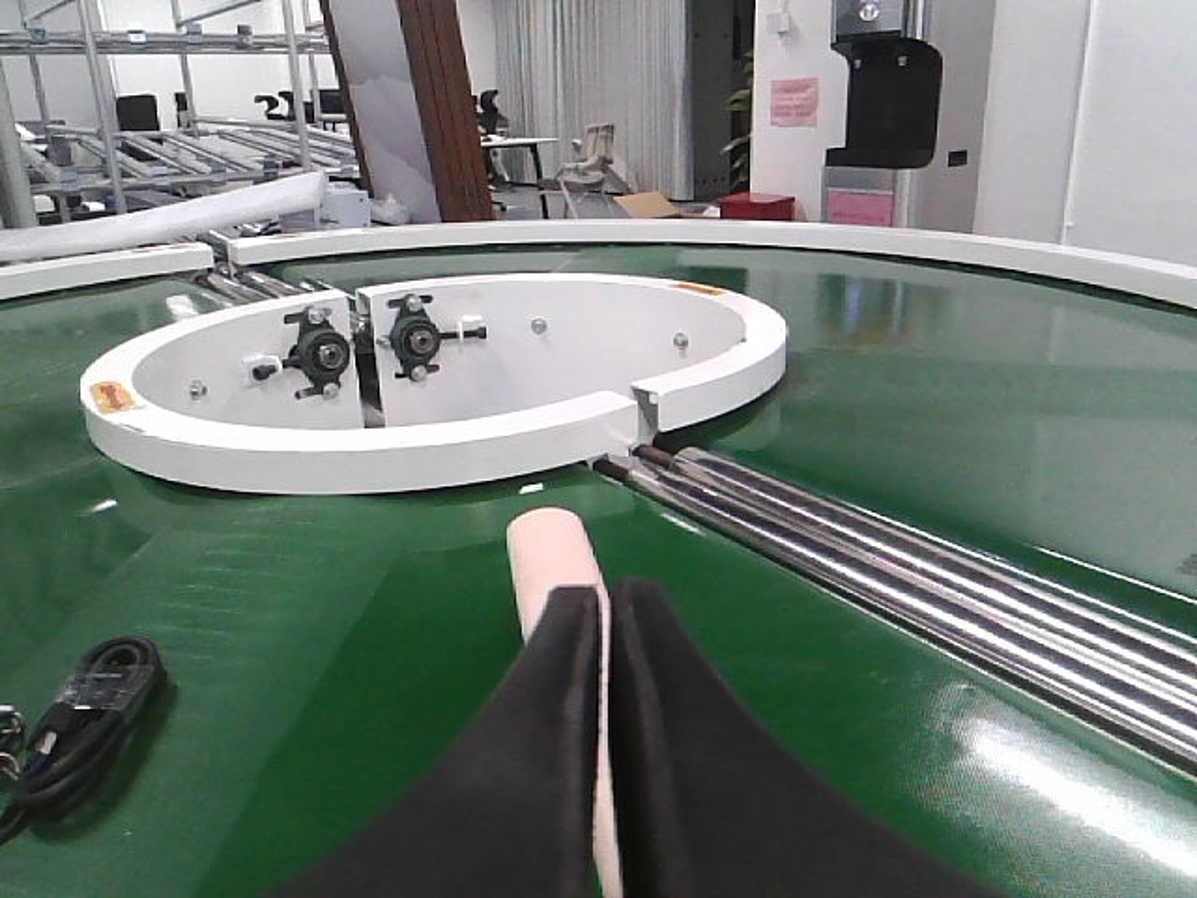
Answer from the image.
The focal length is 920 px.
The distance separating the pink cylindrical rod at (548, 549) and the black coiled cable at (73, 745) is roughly 0.20 m.
